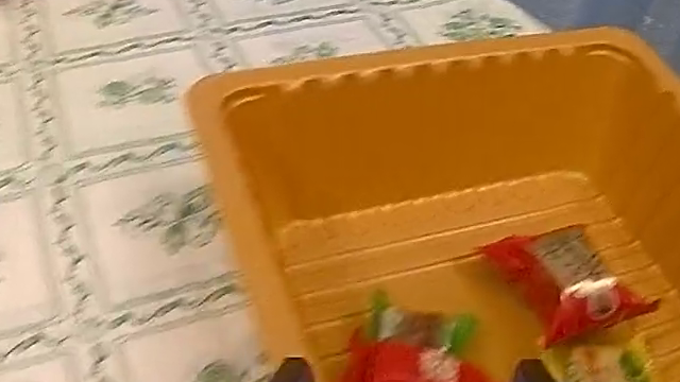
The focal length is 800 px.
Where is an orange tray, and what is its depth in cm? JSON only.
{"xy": [358, 176], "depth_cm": 33.4}
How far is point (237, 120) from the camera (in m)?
0.296
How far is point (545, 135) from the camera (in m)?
0.368
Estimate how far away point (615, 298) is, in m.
0.289
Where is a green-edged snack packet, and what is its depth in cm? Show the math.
Location: (387, 325)
Opposite edges: (368, 313), (468, 340)
Apparent span = √((468 − 368)² + (340 − 313)²) = 104 px
Physical span ≈ 3.7 cm
Distance from the camera = focal length × physical span ÷ apparent span = 800 × 3.7 ÷ 104 = 28.5 cm
